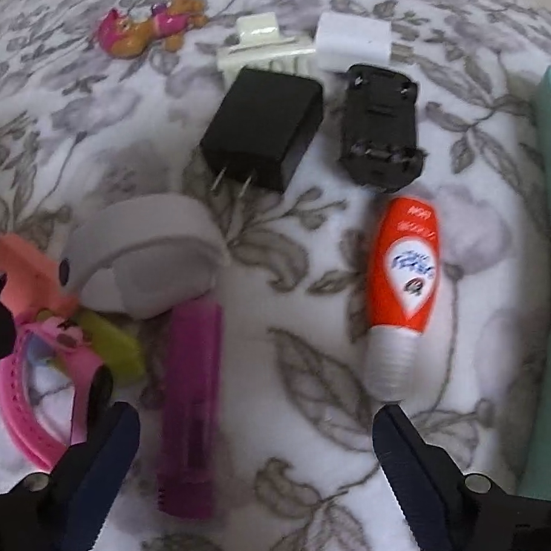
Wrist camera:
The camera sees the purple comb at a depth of 12.6 cm.
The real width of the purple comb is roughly 2.1 cm.
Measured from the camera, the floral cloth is 11.5 cm away.
